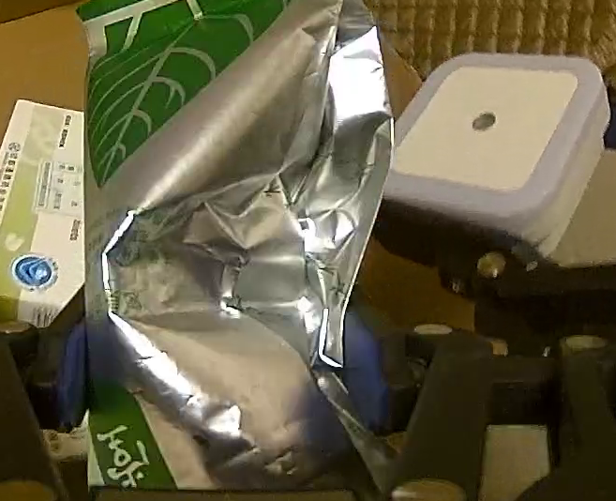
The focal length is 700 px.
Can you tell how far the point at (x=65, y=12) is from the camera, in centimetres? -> About 40.8 cm
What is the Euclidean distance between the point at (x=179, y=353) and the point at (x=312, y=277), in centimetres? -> About 2.9 cm
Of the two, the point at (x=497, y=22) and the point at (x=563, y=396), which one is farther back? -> The point at (x=497, y=22)
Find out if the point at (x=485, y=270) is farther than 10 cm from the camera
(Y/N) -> Y
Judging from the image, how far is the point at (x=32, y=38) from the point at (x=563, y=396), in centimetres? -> About 39.0 cm
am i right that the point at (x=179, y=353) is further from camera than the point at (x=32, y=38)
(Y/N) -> N
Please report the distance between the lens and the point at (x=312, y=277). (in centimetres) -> About 13.1 cm
